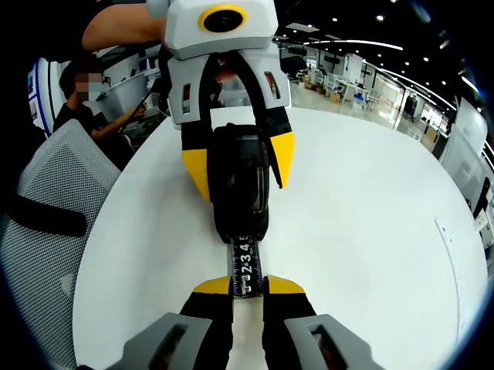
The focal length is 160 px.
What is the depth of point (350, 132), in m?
0.345
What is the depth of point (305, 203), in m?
0.190
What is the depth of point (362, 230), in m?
0.162
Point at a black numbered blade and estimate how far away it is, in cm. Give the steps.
Location: (245, 262)
Edges: (231, 268), (260, 265)
Size in the image = sqrt((260 - 231)**2 + (268 - 265)**2) = 29 px
Physical size ~ 2.3 cm
Distance = focal length * physical size / size in the image = 160 * 2.3 / 29 = 12.7 cm
